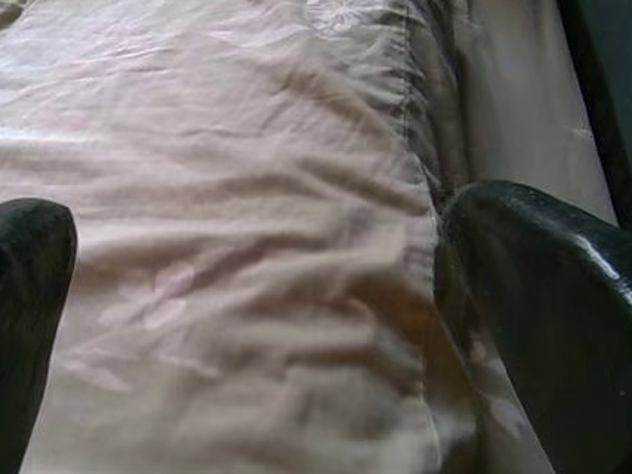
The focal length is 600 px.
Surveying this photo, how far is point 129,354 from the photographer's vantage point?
0.250m

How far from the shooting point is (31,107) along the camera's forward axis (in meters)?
0.383

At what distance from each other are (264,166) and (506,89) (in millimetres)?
333

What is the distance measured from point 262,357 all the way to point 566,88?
448mm

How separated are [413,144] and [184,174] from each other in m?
0.128

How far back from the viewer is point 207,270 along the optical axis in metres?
0.274

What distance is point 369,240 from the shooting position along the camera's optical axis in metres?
0.280

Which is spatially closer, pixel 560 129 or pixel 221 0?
pixel 221 0

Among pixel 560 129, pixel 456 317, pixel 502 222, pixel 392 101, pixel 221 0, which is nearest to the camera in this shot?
pixel 502 222

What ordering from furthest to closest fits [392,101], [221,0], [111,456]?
[221,0], [392,101], [111,456]

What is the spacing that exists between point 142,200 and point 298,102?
11.0 cm

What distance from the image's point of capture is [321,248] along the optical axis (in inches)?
10.97

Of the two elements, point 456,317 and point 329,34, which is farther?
point 329,34

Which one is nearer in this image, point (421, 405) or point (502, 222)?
point (502, 222)

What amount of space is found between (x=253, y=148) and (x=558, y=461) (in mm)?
268

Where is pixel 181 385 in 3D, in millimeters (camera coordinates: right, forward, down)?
(-55, 239, 60)

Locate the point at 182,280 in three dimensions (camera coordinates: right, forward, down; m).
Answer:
(-0.063, 0.272, 0.020)

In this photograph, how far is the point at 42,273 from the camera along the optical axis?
0.085m

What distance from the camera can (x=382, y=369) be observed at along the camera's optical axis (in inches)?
9.52

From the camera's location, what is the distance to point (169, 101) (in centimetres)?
36.7

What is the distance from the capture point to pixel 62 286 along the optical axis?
3.87 inches

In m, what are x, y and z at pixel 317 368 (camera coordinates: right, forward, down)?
(0.000, 0.241, 0.052)

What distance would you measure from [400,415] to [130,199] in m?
0.177
